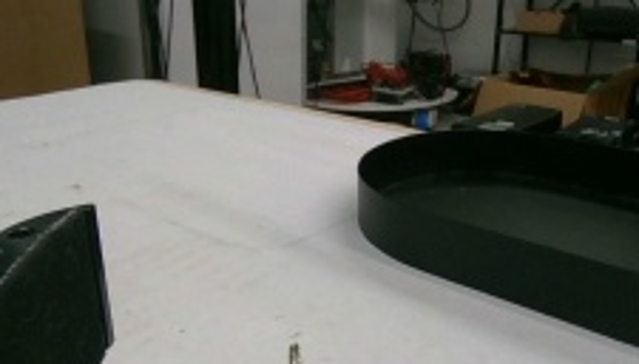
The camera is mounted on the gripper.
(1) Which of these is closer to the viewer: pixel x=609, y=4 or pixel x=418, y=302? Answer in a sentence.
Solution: Pixel x=418, y=302 is closest.
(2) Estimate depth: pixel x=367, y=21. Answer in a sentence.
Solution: The depth is 299.7cm.
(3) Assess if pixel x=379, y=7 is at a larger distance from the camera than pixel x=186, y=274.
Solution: yes
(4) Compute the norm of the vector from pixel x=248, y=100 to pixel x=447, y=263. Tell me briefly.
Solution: 39.6cm
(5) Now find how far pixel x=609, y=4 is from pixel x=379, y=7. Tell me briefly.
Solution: Estimated: 107.3cm.
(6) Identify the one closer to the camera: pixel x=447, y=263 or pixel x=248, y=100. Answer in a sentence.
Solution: Pixel x=447, y=263 sits closer.
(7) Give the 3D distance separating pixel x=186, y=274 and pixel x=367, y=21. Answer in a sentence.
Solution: I'd say 284.8cm.
